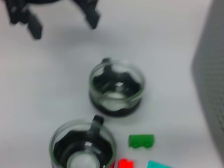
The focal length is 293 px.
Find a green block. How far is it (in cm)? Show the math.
Pixel: (141, 141)
Edges: (128, 141), (154, 141)
Size in the image = 154 - 128 = 26 px
Physical size: about 3.3 cm
Distance = focal length * physical size / size in the image = 293 * 3.3 / 26 = 37.2 cm
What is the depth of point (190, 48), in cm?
51.0
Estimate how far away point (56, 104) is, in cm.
42.2
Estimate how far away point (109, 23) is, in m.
0.549
